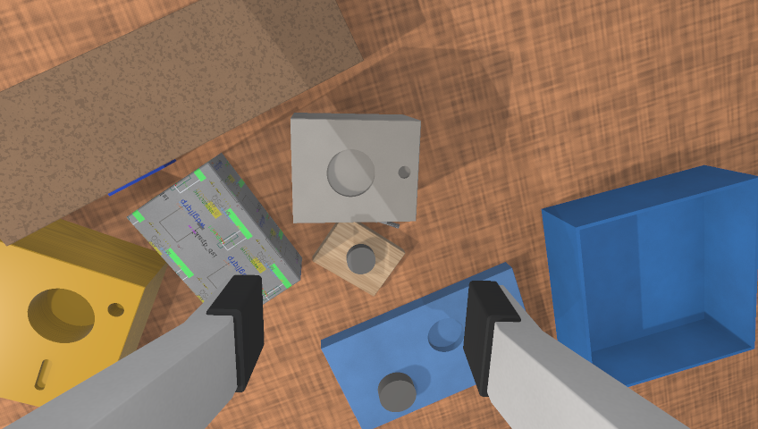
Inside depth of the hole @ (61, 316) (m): 0.023
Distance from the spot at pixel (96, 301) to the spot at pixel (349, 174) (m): 0.194
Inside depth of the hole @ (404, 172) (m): 0.004
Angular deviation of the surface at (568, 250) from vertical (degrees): 0
